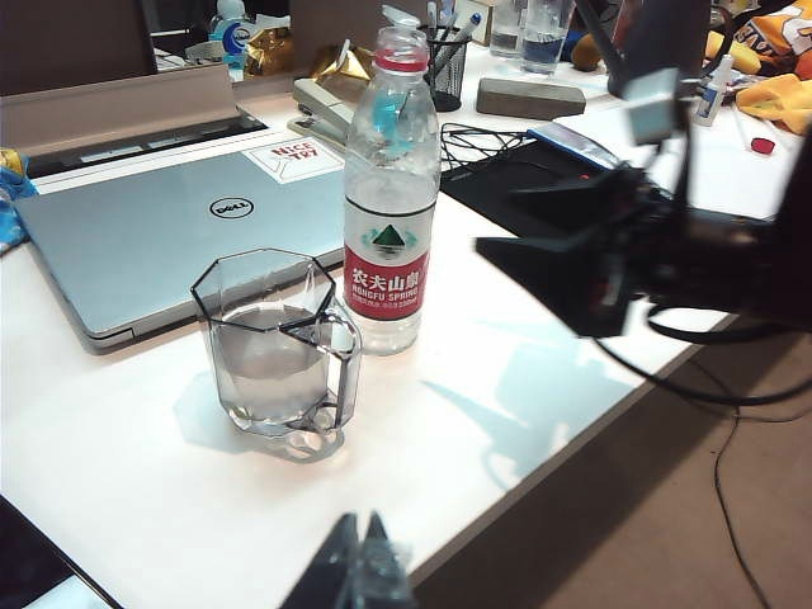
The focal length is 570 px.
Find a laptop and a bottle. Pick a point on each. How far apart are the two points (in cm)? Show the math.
Laptop: pixel (124, 244), depth ~ 49.4 cm
Bottle: pixel (393, 140), depth ~ 34.1 cm
Gap in the image plane ~ 24.0 cm
Depth gap = 49.4 - 34.1 = 15.3 cm
Distance = sqrt(gap in the image plane**2 + depth gap**2) = sqrt(24.0**2 + 15.3**2) = 28.5 cm
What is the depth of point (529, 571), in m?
1.077
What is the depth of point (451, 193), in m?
0.659
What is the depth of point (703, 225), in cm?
31.1
